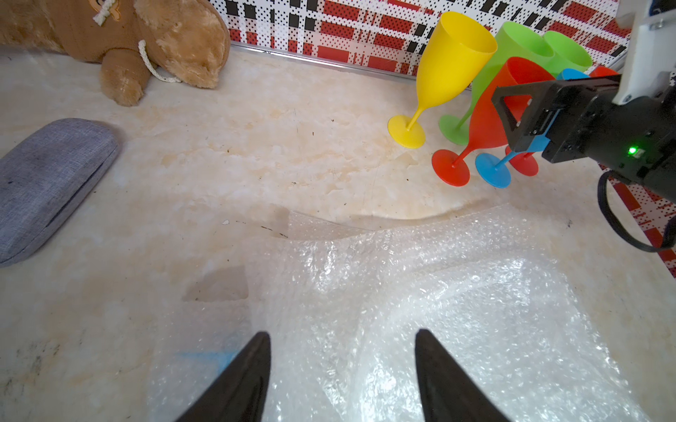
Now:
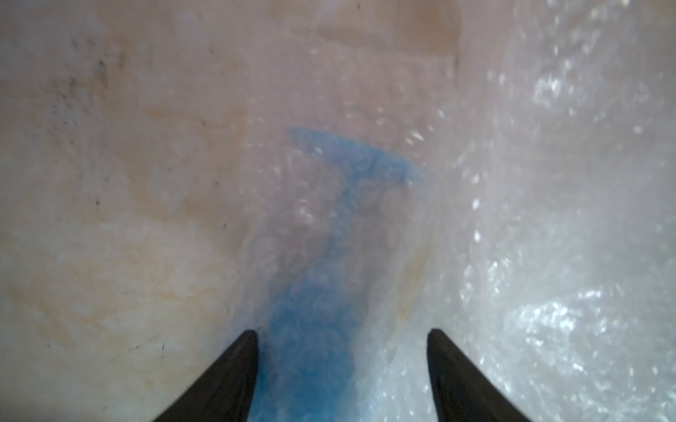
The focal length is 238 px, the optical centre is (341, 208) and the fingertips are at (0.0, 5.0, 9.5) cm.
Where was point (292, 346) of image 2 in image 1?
out of view
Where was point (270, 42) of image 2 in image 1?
[171, 299]
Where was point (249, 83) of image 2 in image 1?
[158, 329]
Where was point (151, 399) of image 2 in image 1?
out of view
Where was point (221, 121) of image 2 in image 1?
[136, 363]
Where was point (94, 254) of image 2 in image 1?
out of view
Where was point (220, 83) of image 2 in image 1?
[135, 336]
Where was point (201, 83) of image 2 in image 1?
[121, 342]
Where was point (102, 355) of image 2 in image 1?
out of view
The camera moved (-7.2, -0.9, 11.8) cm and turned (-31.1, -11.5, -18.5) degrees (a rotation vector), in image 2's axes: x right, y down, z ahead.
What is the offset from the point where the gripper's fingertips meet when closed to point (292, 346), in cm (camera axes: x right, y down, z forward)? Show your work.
In image 1: out of view, so can't triangulate
Estimated depth ≈ 15.4 cm
Right of the camera ≈ -3.2 cm
Down from the camera ≈ 8.4 cm
From the fingertips = (right, down, depth) − fingertips = (-3.2, 8.4, 15.4) − (0.0, 5.0, 9.5) = (-3.2, 3.4, 5.9) cm
Between the fingers? no
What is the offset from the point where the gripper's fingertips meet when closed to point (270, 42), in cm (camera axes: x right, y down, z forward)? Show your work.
In image 1: (171, 299)
Lens distortion: small, but non-square pixels can throw off triangulation
Estimated depth ≈ 14.5 cm
Right of the camera ≈ -4.4 cm
Down from the camera ≈ -9.6 cm
From the fingertips = (right, down, depth) − fingertips = (-4.4, -9.6, 14.5) − (0.0, 5.0, 9.5) = (-4.4, -14.6, 5.0) cm
Between the fingers? no
